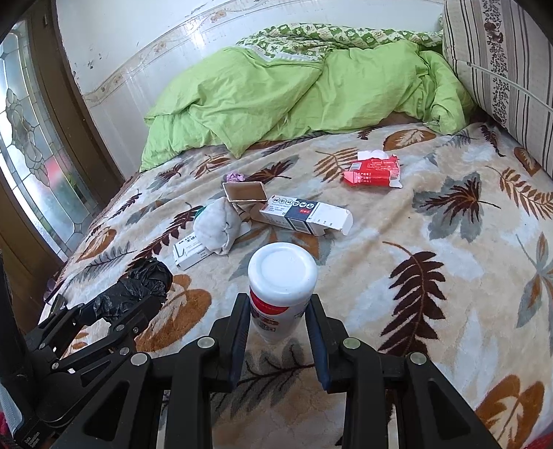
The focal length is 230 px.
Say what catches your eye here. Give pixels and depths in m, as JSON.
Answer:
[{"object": "red label", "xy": [267, 305], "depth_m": 0.091}, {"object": "bag", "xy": [133, 291], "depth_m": 0.158}]

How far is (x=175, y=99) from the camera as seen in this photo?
1.882 ft

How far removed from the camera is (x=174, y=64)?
73.9 centimetres

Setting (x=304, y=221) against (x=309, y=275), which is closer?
(x=309, y=275)

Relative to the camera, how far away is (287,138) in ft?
1.86

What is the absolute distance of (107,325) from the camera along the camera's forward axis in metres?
0.23

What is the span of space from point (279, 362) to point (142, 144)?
4.120 ft

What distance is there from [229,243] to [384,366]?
0.23 metres

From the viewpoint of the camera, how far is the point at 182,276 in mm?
271

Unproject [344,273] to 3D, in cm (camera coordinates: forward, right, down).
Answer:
(21.0, 6.7, 4.7)

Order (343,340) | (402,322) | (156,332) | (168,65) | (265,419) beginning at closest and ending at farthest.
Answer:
(343,340), (265,419), (402,322), (156,332), (168,65)

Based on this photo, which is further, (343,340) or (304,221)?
(304,221)

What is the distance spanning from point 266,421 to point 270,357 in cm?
5.6

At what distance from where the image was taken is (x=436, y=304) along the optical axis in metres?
0.15

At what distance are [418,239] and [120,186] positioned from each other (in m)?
1.31

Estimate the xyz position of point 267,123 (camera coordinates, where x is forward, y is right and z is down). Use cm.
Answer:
(53.6, -2.4, -25.8)

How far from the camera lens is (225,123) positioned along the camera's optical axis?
0.53 metres

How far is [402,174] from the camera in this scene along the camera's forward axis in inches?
11.53
